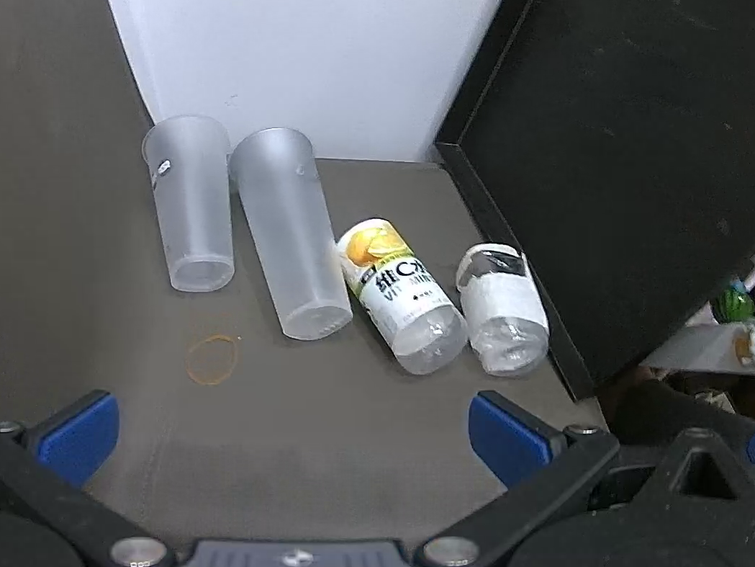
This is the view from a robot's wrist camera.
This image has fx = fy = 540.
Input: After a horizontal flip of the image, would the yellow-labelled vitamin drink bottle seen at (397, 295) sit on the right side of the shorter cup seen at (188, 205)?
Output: no
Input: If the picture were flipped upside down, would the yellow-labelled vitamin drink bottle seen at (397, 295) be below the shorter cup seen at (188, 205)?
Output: no
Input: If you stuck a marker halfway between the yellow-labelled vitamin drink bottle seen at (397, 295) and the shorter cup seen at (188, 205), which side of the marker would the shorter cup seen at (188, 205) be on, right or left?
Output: left
